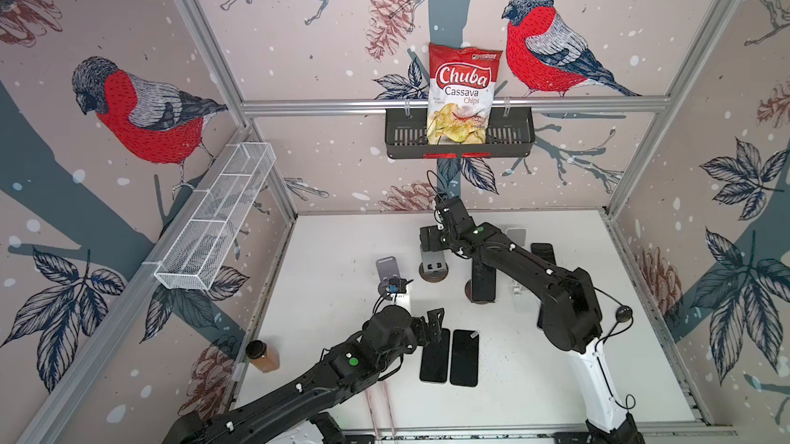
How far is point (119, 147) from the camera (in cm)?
62.2
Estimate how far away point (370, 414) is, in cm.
80.3
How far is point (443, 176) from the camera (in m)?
1.173
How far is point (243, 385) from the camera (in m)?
0.854
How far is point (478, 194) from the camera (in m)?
1.236
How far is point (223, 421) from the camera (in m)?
0.444
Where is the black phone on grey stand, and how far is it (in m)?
(464, 365), 0.877 m
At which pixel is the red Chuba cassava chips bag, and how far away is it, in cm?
(458, 110), 87.4 cm
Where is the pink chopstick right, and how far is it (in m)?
(384, 384), 0.831 m
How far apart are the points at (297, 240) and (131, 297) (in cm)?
60.2
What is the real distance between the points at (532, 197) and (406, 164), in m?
0.476
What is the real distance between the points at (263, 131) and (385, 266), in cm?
55.7
